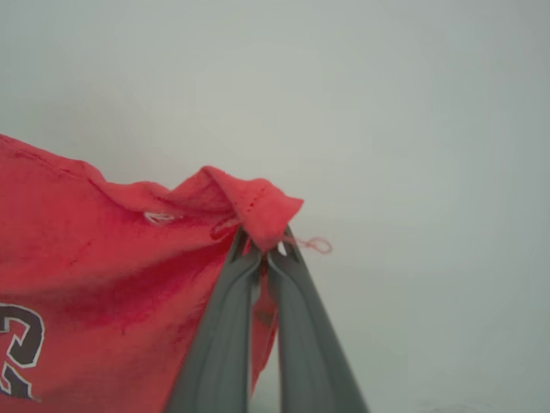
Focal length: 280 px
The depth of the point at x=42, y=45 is 34.8 cm.
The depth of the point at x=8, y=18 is 34.1 cm.
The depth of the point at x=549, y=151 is 34.2 cm.
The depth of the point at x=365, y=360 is 42.1 cm.
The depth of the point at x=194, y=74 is 32.3 cm.
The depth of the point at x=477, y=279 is 34.5 cm.
